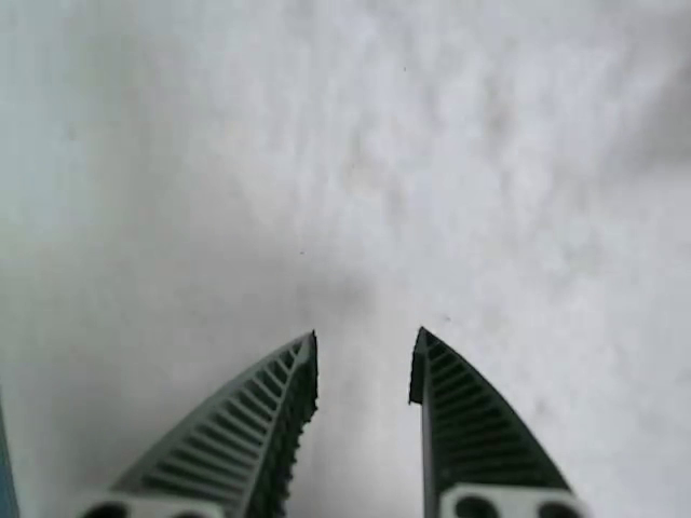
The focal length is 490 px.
The point at <333, 270> lies at roughly 6.0 inches from the camera.
Out of the point at <42, 447> and the point at <609, 500>, closest to the camera is the point at <609, 500>.
Checking the point at <154, 466> against the point at <415, 126>, the farther from the camera turns out to be the point at <415, 126>.
The point at <189, 55> lies at roughly 6.3 inches from the camera.
By my estimate, the point at <574, 274> is 5.5 inches from the camera.
The real-world distance between the point at <333, 270> and the point at <574, 274> is approximately 2.8 inches.
The point at <189, 55> lies at a distance from the point at <609, 500> of about 7.3 inches.
